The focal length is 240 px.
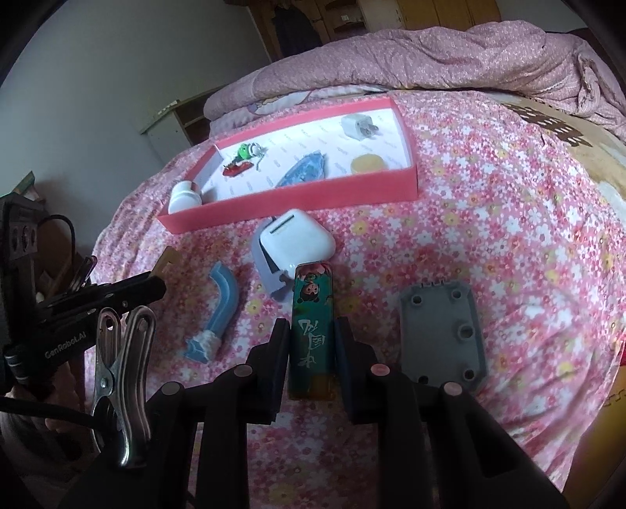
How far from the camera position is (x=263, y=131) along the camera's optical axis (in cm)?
31.1

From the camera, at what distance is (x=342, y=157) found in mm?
235

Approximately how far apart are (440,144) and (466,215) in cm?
9.6

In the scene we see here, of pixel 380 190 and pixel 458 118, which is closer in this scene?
pixel 380 190

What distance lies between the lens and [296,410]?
0.372 feet

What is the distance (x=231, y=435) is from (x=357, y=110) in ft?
1.091

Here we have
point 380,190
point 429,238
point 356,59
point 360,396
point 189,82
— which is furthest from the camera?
point 189,82

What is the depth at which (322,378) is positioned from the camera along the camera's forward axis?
101mm

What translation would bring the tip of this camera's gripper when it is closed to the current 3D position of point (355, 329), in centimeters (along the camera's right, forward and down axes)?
(2.3, 0.5, 0.1)

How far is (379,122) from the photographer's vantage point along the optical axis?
0.260 meters

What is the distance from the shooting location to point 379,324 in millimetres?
130

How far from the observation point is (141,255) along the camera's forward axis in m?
0.271

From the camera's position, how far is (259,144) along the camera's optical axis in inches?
11.92

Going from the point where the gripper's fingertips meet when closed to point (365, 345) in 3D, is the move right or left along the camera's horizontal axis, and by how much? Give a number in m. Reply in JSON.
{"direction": "right", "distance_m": 0.021}

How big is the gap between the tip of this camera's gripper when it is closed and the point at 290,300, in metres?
0.036

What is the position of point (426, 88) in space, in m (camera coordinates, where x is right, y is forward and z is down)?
(0.325, 0.500, -0.501)

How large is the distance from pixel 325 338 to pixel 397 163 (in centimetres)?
17.3

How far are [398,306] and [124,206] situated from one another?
1.831ft

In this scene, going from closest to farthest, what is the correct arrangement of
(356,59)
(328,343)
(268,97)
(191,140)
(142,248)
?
(328,343) < (142,248) < (356,59) < (268,97) < (191,140)

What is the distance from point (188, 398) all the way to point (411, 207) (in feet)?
0.593

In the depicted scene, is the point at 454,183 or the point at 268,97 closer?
the point at 454,183

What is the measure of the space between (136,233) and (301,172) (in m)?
0.298

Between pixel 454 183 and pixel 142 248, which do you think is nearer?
pixel 454 183

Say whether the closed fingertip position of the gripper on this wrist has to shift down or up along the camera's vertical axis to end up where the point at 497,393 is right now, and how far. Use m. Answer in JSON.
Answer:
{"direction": "down", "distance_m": 0.028}

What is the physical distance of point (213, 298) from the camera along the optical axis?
7.18 inches

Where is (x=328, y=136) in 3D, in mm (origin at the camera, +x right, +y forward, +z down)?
(20, 277, -162)

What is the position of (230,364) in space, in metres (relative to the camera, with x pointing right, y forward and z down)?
(-0.055, 0.144, 0.067)
